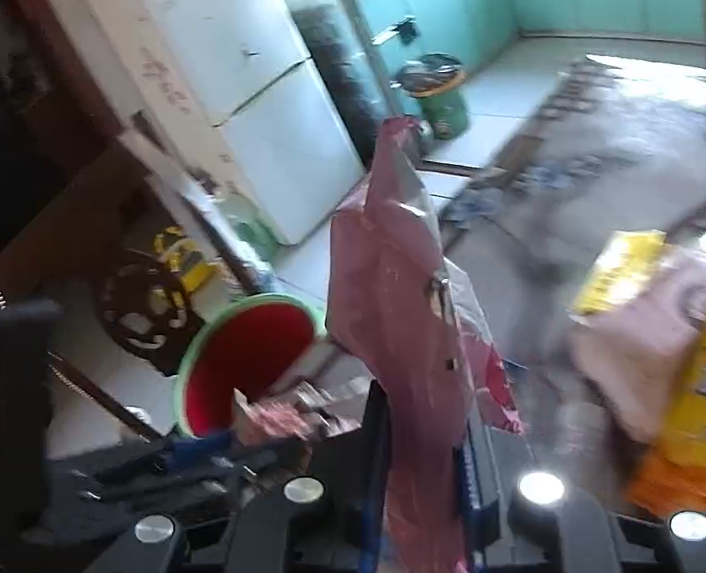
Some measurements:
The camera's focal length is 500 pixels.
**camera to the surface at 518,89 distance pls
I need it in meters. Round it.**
about 2.19 m

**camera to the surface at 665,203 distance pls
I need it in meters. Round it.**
about 0.40 m

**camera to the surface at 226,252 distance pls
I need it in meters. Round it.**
about 0.86 m

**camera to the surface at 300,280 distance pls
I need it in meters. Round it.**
about 1.85 m

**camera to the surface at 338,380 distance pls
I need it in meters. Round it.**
about 0.44 m

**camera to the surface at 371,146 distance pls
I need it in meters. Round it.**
about 2.16 m

